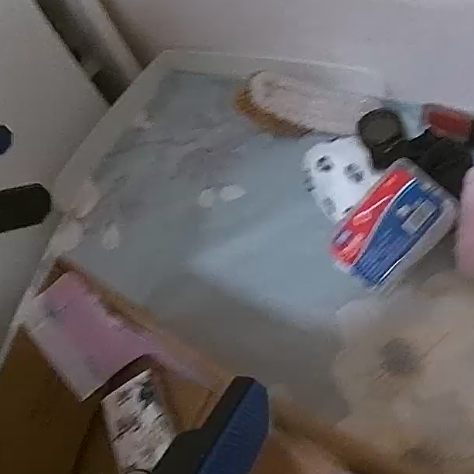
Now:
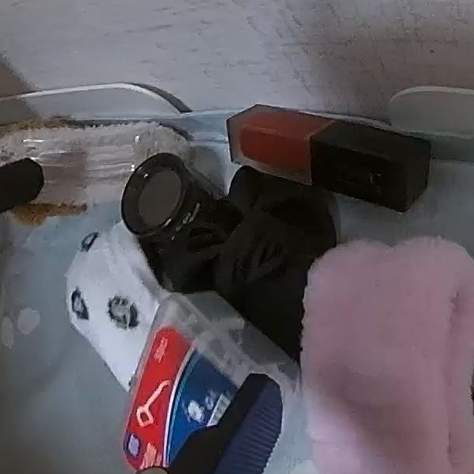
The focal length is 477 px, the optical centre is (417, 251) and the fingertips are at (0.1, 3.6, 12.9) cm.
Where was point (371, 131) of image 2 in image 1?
out of view
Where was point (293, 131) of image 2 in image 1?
[461, 117]
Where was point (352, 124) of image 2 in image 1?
out of view
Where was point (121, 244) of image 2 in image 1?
[355, 144]
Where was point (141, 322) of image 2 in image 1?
[364, 179]
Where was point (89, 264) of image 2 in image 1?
[334, 147]
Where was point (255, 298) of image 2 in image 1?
[436, 178]
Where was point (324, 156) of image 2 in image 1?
out of view
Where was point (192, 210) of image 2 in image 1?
[399, 139]
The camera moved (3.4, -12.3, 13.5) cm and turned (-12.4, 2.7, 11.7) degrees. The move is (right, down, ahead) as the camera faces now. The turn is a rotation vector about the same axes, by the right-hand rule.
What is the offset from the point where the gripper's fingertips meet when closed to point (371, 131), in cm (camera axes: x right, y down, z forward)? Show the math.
Match in image 1: out of view, so can't triangulate
Depth by eye ~ 15.8 cm
Right of the camera = (x - centre x) * depth / focal length = (371 - 417) * 15.8 / 477 = -1.5 cm
Down from the camera = (y - centre y) * depth / focal length = (131 - 251) * 15.8 / 477 = -4.0 cm
Offset = (right, down, depth) - fingertips = (-1.5, -4.0, 15.8) - (0.1, 3.6, 12.9) = (-1.6, -7.6, 2.9) cm
Is that point where the fingertips would close? no
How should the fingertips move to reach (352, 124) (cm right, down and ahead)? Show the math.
Match in image 1: out of view, so can't triangulate
Depth by eye ~ 16.0 cm
Right of the camera ~ -2.3 cm
Down from the camera ~ -4.4 cm
Offset = (right, down, depth) - fingertips = (-2.3, -4.4, 16.0) - (0.1, 3.6, 12.9) = (-2.4, -8.0, 3.1) cm
Is that point where the fingertips would close? no
